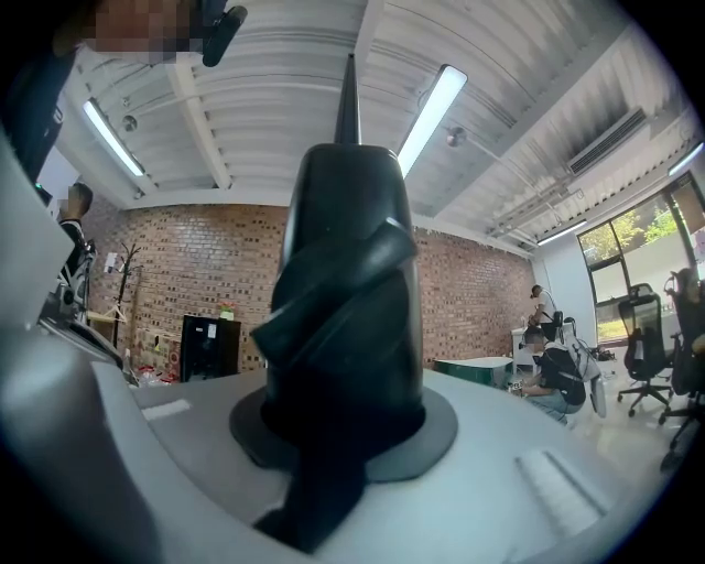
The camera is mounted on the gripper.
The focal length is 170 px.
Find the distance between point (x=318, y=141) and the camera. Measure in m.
1.26 meters
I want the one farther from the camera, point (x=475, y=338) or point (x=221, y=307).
Point (x=475, y=338)
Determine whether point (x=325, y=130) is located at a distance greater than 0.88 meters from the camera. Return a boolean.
True
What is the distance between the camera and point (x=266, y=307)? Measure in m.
1.34 meters
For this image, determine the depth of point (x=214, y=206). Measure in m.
1.44 meters
